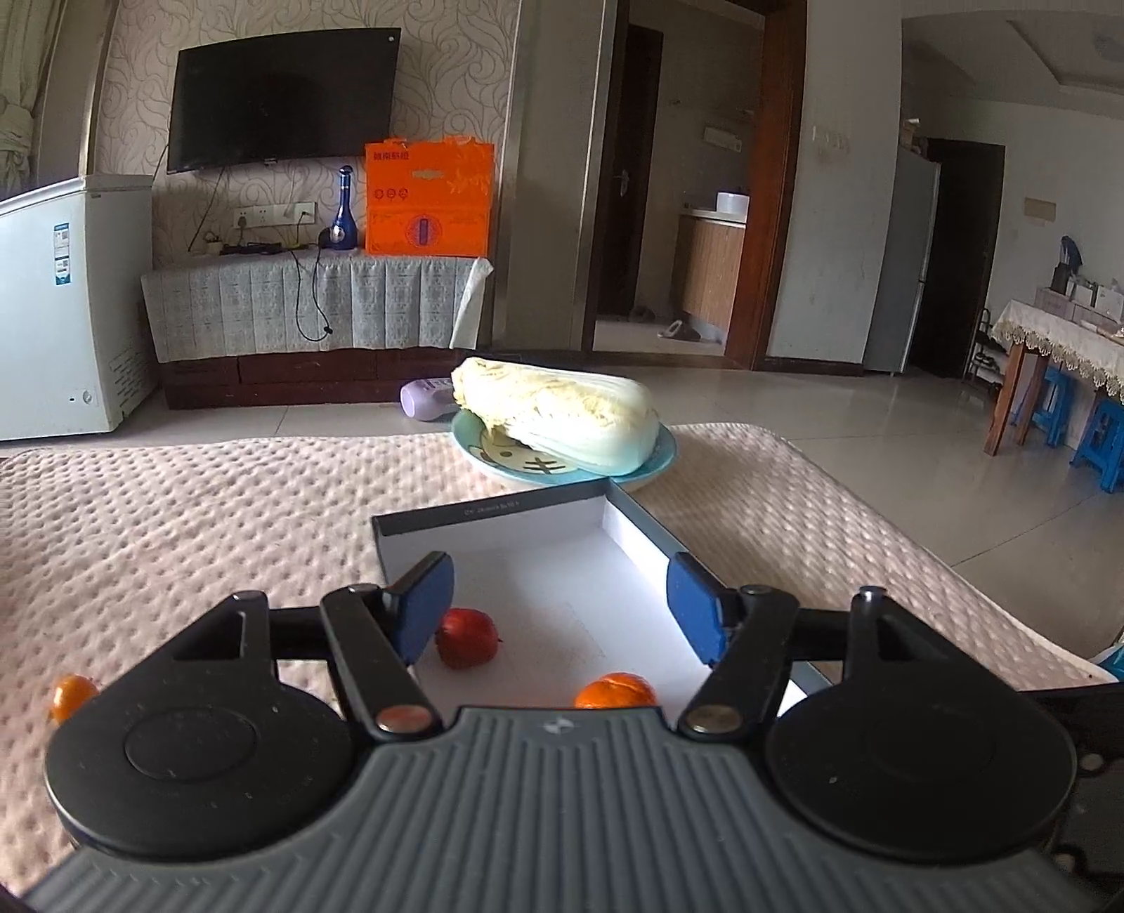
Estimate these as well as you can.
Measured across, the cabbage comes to 7.7 cm.
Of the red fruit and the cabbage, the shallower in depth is the red fruit.
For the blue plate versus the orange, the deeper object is the blue plate.
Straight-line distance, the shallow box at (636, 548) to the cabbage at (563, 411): 14.1 cm.
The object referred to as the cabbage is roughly 20.0 cm long.
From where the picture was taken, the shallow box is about 35.9 cm away.
